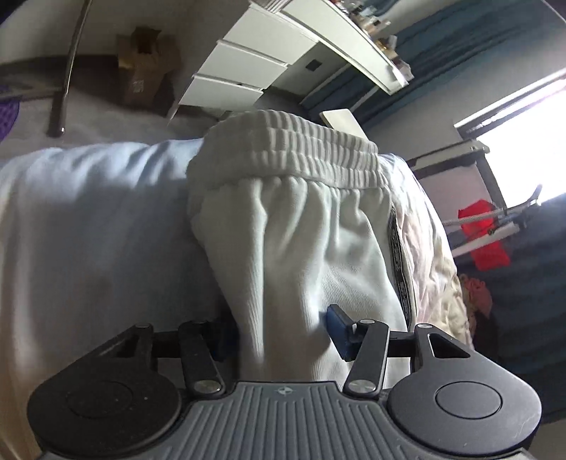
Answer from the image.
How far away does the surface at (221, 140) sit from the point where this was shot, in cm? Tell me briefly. The distance between the lens and the surface at (221, 140) is 13.2 cm.
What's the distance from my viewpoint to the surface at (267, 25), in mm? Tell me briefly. The distance from the camera to the surface at (267, 25) is 647 mm.
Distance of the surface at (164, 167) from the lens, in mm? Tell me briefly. The surface at (164, 167) sits 186 mm from the camera.
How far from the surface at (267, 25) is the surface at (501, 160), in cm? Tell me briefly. As the crow flies, the surface at (501, 160) to the surface at (267, 25) is 162.8 cm.
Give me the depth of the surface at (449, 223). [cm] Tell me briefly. Seen from the camera, the surface at (449, 223) lies at a depth of 106.5 cm.
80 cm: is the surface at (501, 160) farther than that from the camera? Yes
